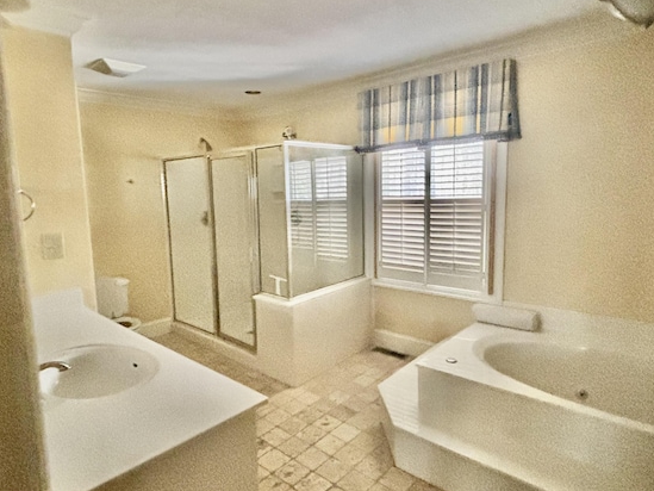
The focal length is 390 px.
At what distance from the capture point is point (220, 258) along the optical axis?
377cm

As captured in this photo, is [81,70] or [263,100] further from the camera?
[263,100]

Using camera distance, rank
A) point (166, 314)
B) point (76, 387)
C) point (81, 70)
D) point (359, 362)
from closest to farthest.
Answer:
point (76, 387), point (81, 70), point (359, 362), point (166, 314)

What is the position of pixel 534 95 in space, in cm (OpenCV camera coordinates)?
(134, -97, 257)

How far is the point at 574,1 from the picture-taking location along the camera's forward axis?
6.52ft

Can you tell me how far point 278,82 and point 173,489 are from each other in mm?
2988

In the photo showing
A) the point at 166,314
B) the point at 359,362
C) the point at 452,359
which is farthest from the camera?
the point at 166,314

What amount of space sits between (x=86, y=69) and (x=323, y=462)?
9.93ft

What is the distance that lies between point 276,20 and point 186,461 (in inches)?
80.6

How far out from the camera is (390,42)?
2447 millimetres

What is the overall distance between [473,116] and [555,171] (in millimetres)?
640

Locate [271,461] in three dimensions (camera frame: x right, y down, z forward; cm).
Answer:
(-31, 120, 221)

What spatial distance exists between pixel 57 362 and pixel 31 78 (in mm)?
1435

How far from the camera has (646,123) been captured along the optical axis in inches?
87.5

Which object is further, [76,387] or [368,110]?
[368,110]

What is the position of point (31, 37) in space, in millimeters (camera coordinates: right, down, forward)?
(-1458, -1026, 1879)

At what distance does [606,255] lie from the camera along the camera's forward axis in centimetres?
244

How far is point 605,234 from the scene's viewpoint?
7.94ft

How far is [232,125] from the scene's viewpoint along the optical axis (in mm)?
4394

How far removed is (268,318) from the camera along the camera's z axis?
124 inches

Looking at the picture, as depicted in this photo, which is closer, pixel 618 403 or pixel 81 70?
pixel 618 403

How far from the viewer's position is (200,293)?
3.90 metres

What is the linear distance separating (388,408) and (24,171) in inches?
91.8
